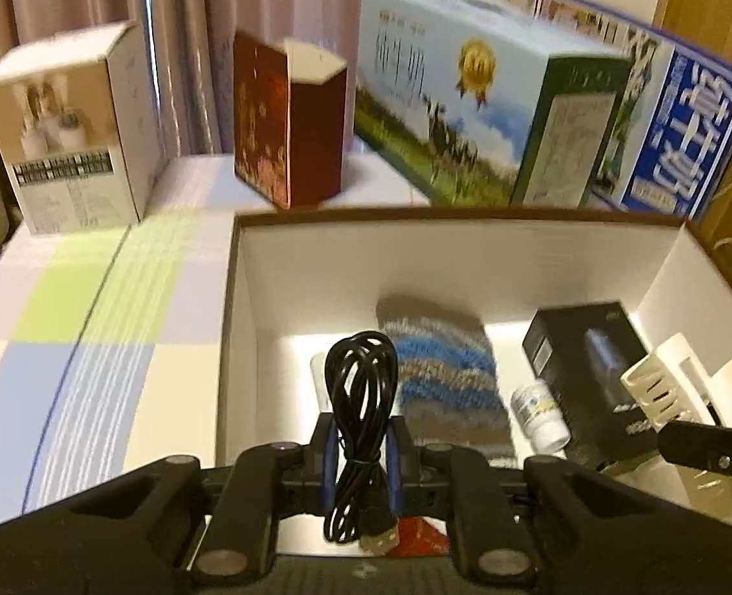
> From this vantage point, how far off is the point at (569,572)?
About 54 millimeters
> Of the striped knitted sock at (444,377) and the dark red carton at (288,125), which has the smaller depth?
The striped knitted sock
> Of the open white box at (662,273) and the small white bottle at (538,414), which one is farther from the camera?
The open white box
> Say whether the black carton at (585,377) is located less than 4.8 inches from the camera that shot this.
No
